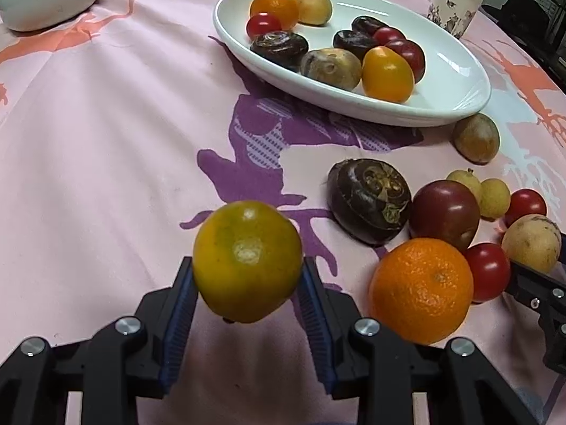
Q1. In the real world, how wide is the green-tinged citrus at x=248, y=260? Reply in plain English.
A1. Somewhere near 3.6 cm.

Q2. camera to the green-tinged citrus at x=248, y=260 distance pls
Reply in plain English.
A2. About 9.7 cm from the camera.

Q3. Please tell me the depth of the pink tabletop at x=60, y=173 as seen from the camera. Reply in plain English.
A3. Looks like 16.7 cm.

